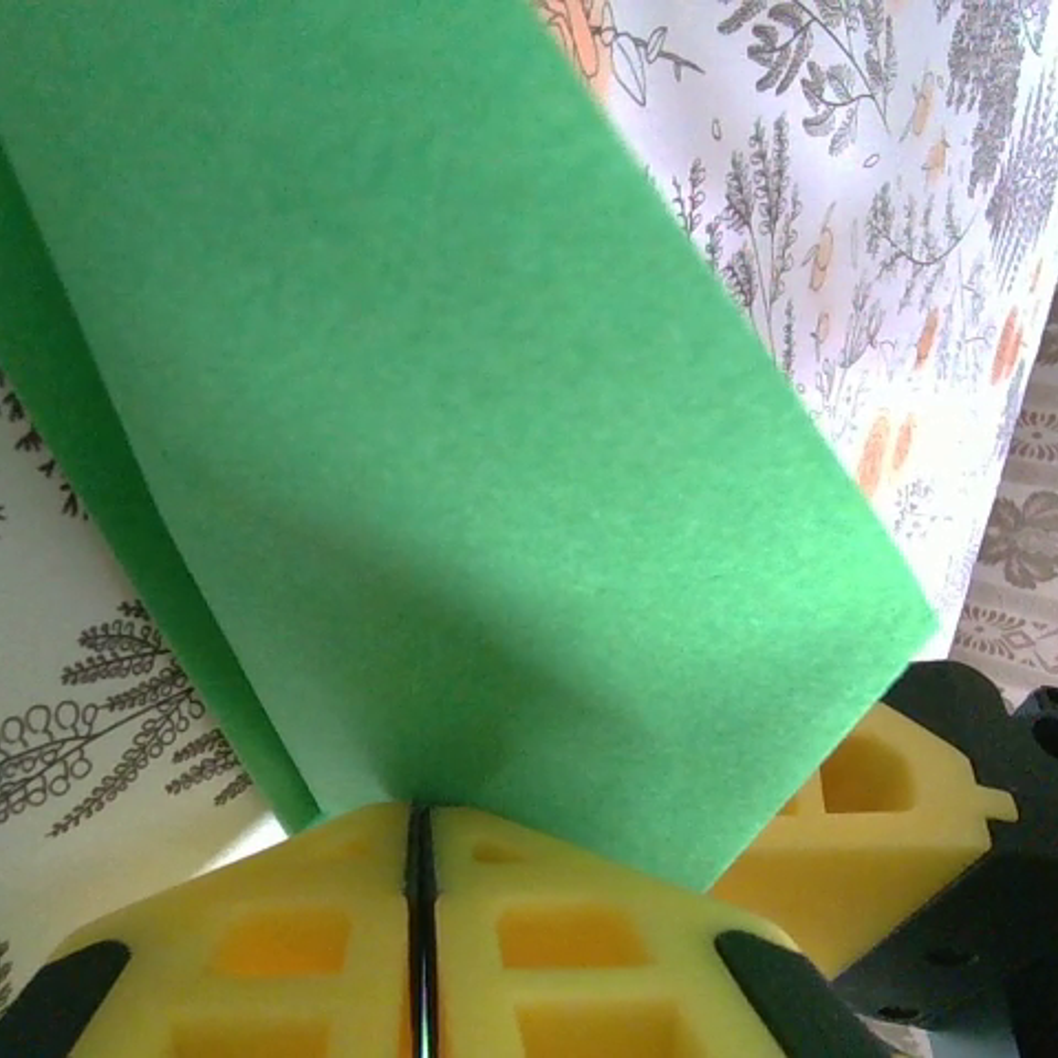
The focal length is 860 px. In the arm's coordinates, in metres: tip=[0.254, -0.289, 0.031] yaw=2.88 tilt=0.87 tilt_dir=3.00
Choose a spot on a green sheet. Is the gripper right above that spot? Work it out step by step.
Green sheet: at (525, 545)
Spot straight below the gripper: (319, 787)
Offset right in the picture ~ -0.003 m
Offset up in the picture ~ 0.039 m
Picture right, in the arm's axes = (cos(yaw), sin(yaw)) = (cos(2.88), sin(2.88)) = (-0.966, 0.259)
Picture up, in the arm's axes = (-sin(yaw), cos(yaw)) = (-0.259, -0.966)
Move = offset right * picture right + offset up * picture up = -0.003 * (-0.966, 0.259) + 0.039 * (-0.259, -0.966) = (-0.007, -0.038) m
Target = tip + move = (0.254, -0.289) + (-0.007, -0.038) = (0.247, -0.327) m
Length of the move = sqrt((-0.007)**2 + (-0.038)**2) = 0.039 m
Lined up (within 0.02 m)? 0.039 >= 0.02, so no
